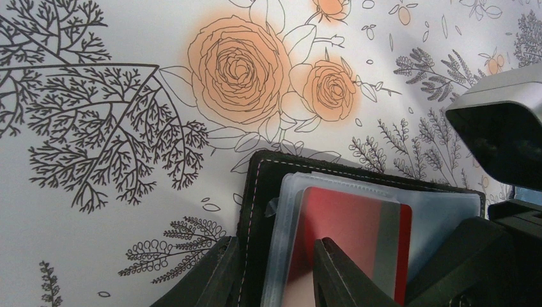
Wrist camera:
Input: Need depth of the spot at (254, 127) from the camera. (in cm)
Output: The camera is 10.3cm from the spot at (254, 127).
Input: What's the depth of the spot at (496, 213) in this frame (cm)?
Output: Close to 14.1cm.
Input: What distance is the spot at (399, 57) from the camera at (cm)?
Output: The depth is 14.0cm.
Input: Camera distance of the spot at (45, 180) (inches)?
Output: Its depth is about 2.9in.
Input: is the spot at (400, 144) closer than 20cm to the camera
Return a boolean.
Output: true
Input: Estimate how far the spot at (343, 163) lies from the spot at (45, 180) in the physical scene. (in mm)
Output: They're about 105mm apart.
